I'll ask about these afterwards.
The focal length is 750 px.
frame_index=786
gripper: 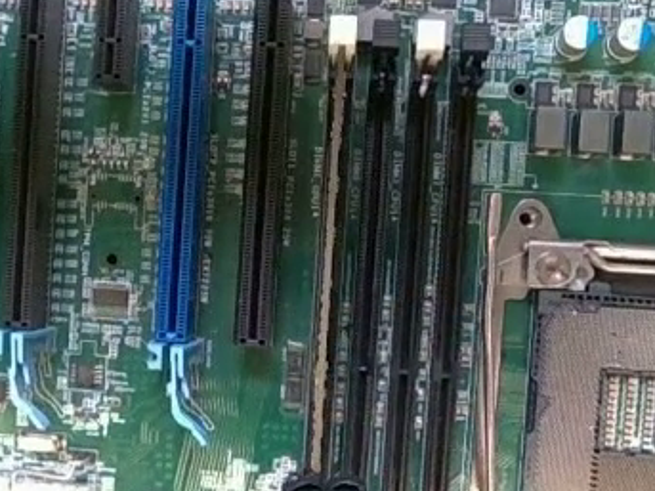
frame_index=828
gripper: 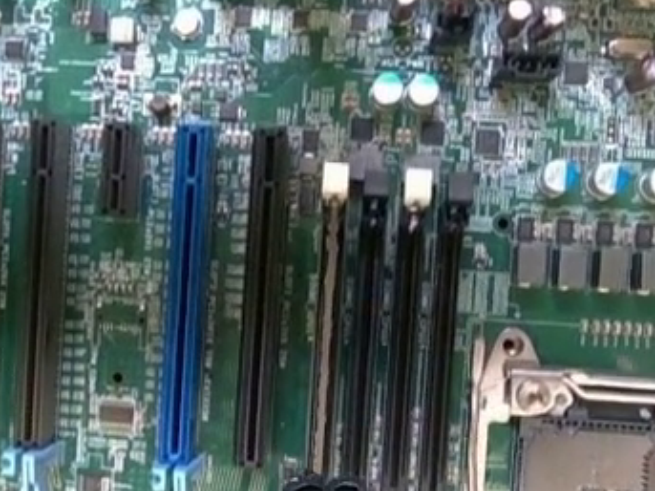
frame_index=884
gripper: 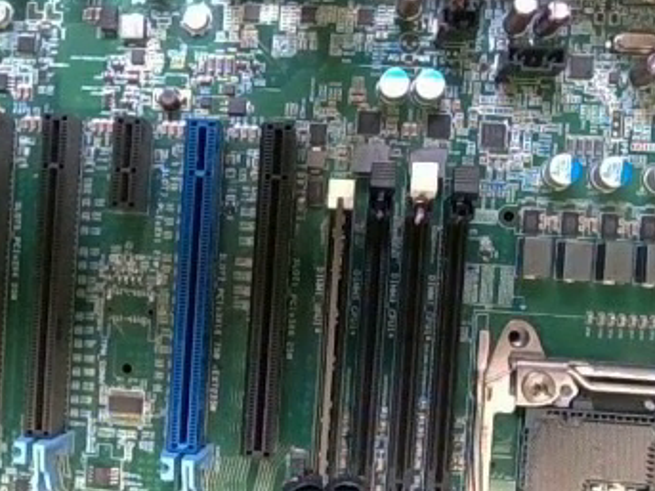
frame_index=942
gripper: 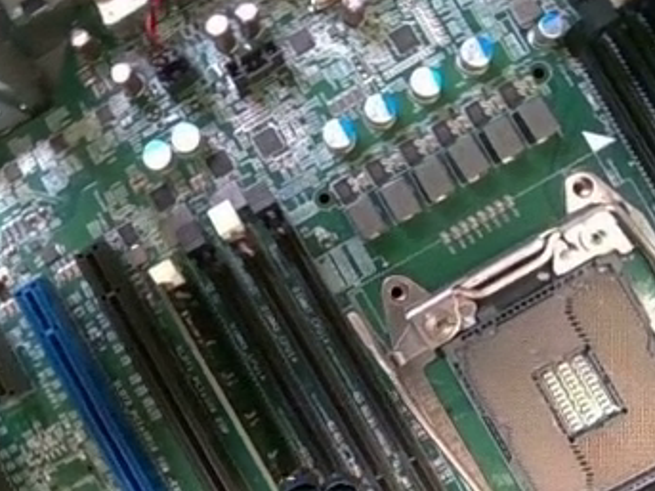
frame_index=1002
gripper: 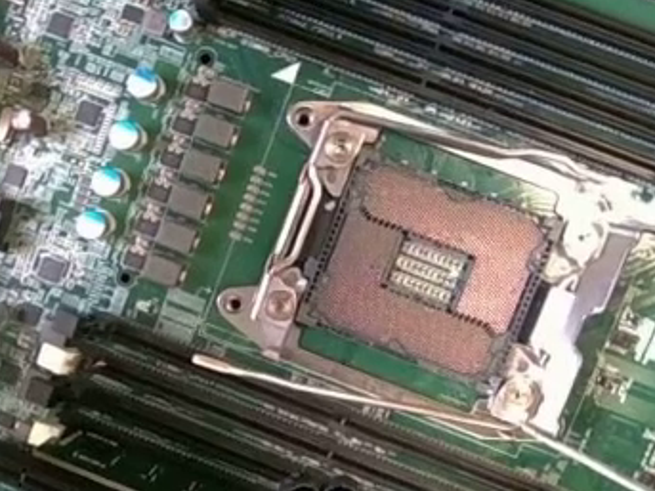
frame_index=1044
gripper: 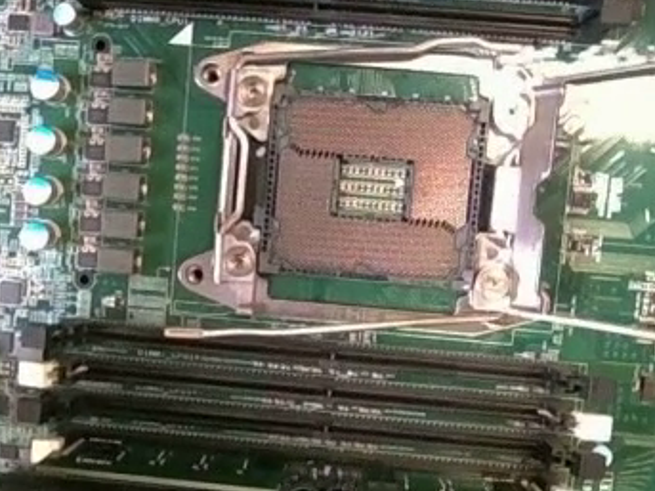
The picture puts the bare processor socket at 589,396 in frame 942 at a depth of 20.5 cm.
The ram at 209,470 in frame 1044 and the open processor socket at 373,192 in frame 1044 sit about 8.7 cm from each other.
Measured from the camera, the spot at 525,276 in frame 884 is 20.4 cm away.
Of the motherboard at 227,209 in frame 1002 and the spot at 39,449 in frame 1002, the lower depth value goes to the spot at 39,449 in frame 1002.
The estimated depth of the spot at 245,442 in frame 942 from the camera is 19.9 cm.
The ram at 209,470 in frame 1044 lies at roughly 18.9 cm from the camera.
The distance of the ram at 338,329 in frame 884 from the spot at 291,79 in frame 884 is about 7.0 cm.
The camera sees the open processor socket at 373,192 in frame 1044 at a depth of 21.1 cm.
